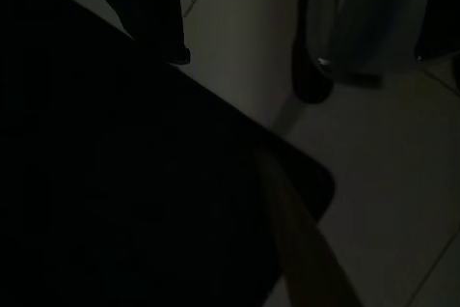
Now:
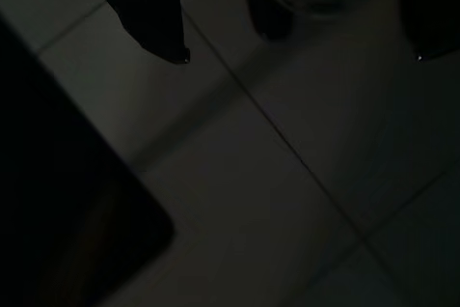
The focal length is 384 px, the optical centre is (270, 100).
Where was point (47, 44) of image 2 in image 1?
hidden
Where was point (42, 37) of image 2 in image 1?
hidden
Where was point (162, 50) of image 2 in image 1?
on the gripper
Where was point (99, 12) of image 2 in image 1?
out of view
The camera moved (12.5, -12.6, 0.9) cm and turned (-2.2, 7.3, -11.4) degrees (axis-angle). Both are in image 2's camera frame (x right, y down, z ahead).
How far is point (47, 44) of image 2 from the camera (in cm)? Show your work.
Match in image 1: hidden, so can't triangulate
Estimated depth ≈ 62.3 cm
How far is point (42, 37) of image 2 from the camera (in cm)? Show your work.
Match in image 1: hidden, so can't triangulate
Estimated depth ≈ 62.1 cm
